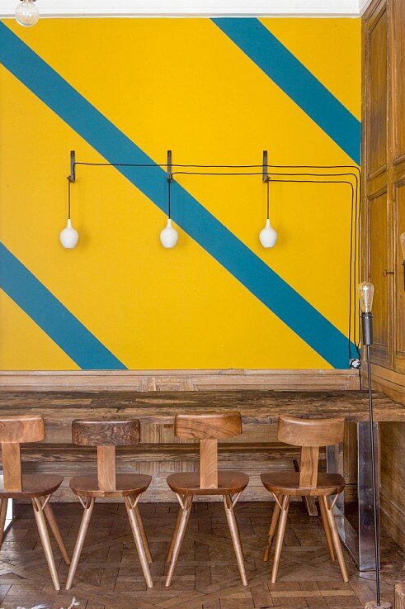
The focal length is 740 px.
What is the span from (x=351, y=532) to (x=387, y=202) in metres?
1.78

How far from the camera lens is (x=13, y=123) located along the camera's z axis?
4.65 metres

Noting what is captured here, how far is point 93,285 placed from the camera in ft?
15.3

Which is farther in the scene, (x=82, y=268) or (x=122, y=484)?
(x=82, y=268)

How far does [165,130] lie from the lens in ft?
15.3

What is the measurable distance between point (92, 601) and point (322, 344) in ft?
7.26

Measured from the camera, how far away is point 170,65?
15.3ft

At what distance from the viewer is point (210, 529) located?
4065 millimetres

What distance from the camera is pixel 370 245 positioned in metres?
4.47

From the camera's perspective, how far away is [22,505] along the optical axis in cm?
458

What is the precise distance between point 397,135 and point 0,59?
2505mm

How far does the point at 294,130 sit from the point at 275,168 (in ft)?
0.87

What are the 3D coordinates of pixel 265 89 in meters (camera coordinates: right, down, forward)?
(0.40, -1.35, 4.65)

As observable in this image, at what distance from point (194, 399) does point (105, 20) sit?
8.07 feet

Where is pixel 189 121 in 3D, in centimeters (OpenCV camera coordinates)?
(-8, -116, 466)

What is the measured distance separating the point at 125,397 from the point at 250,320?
101 cm

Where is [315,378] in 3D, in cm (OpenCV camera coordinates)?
(71, 46, 462)

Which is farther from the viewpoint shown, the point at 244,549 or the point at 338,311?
the point at 338,311

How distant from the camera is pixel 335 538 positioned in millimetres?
3365

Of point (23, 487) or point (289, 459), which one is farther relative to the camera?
point (289, 459)

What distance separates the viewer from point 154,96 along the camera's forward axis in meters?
4.66
